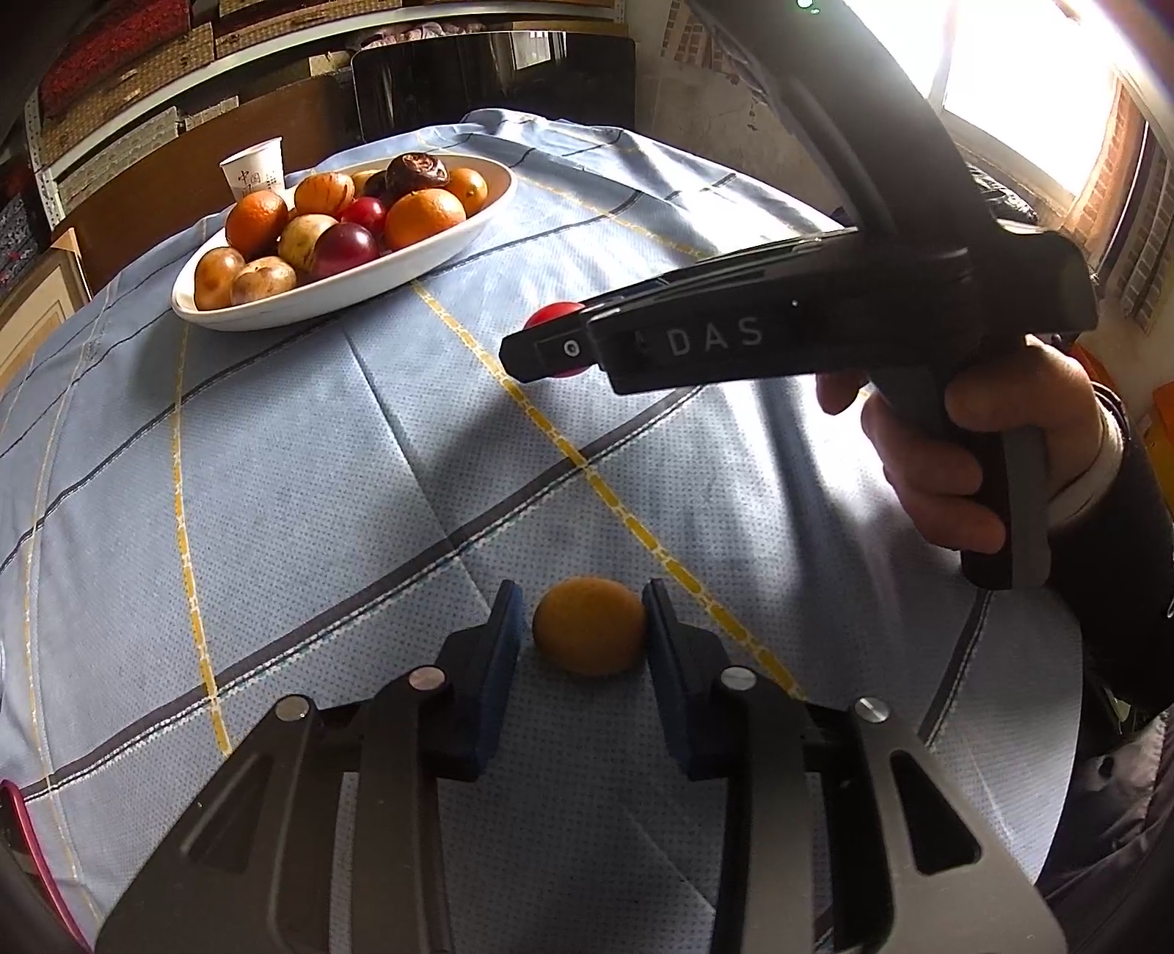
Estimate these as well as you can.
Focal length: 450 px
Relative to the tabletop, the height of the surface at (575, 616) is 2.2 cm.
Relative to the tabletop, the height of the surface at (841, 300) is 9.9 cm.
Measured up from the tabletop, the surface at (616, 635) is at 2.1 cm.
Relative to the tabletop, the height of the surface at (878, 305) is 10.1 cm.
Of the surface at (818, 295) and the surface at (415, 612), the surface at (415, 612) is lower.
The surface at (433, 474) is 0.0 cm above the tabletop.
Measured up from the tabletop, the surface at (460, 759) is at 5.3 cm.
